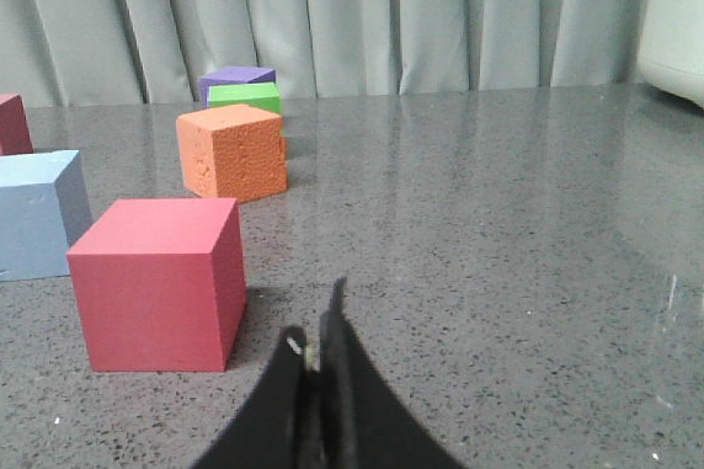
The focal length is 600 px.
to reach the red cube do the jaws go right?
No.
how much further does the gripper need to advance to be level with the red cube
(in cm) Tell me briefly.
About 12.8 centimetres, forward only.
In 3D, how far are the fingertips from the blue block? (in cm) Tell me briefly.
My estimate: 28.6 centimetres.
